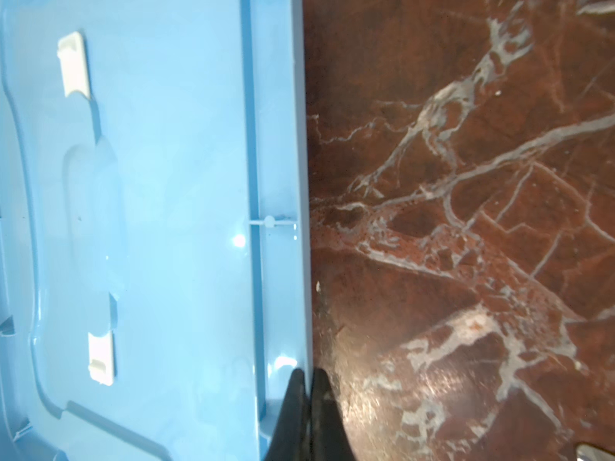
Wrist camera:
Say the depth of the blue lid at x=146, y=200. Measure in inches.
5.1 inches
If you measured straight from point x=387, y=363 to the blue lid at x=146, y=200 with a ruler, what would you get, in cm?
15.7 centimetres
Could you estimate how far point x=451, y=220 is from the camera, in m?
0.142 metres
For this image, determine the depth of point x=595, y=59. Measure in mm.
128 millimetres
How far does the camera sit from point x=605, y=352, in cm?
13.6 centimetres
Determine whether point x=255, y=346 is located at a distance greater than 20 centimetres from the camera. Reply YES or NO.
NO
